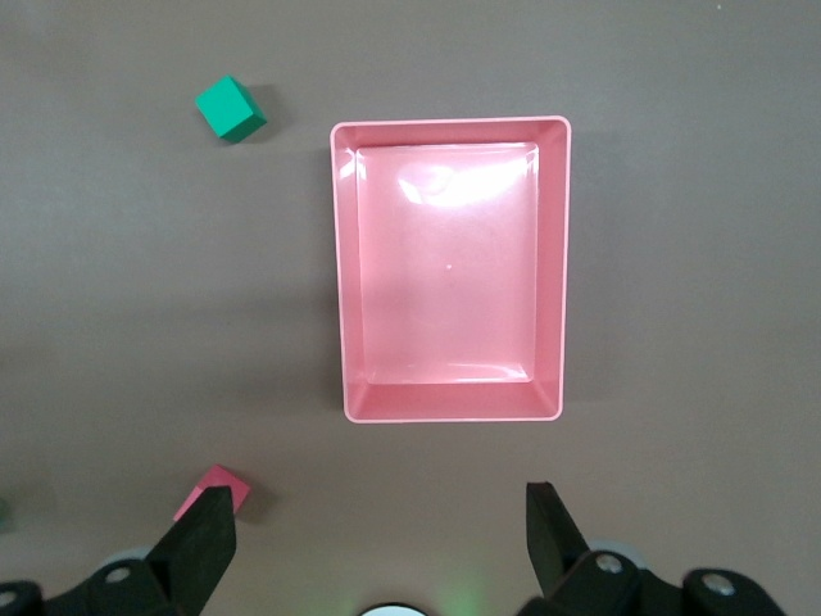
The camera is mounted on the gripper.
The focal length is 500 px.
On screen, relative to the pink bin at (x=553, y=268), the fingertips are lower.
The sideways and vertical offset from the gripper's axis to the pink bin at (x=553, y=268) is 16.8cm right and 6.0cm up.
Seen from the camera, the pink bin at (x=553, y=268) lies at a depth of 54.5cm.
